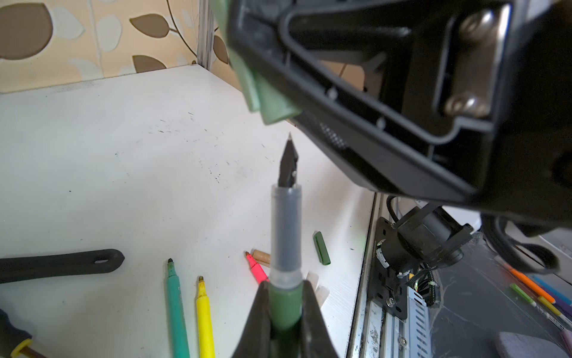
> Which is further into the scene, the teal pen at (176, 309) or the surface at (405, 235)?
The surface at (405, 235), it's more distant.
